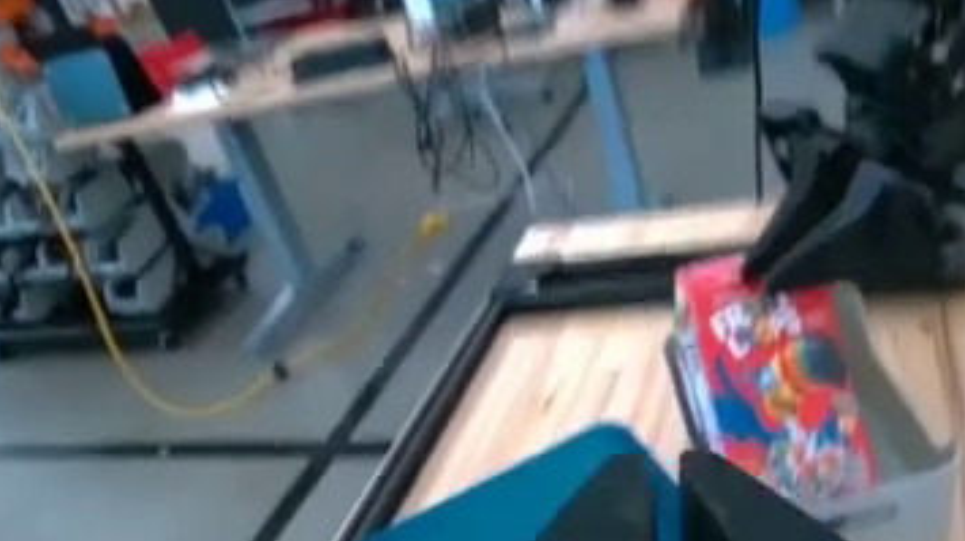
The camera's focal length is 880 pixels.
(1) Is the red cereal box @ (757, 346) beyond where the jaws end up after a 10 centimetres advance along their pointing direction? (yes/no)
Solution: yes
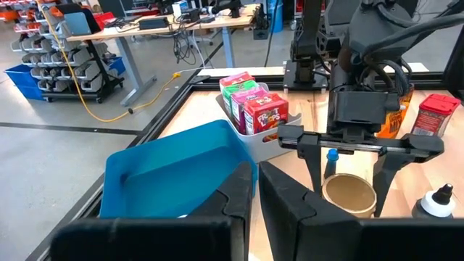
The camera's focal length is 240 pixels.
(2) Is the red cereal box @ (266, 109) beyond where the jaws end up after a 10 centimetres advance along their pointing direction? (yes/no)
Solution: yes
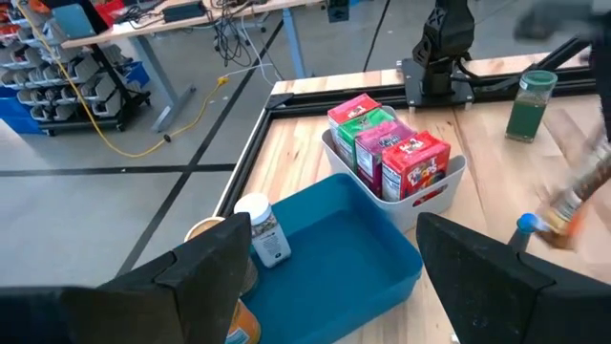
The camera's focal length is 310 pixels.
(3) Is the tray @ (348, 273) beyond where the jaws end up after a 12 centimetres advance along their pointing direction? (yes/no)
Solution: yes
